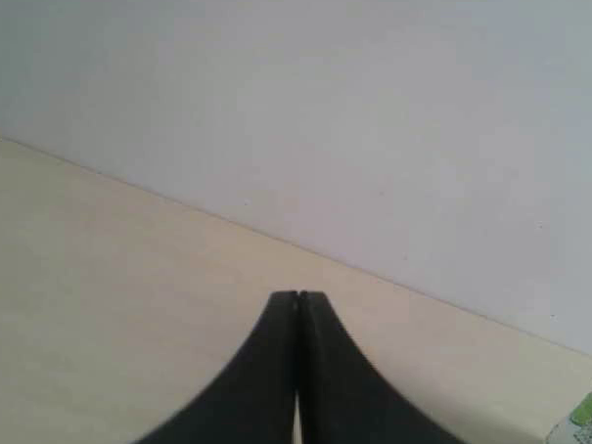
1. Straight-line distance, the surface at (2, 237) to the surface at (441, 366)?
Roughly 48.1 centimetres.
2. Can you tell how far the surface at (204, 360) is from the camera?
Roughly 43.7 centimetres.
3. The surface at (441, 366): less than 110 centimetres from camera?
Yes.
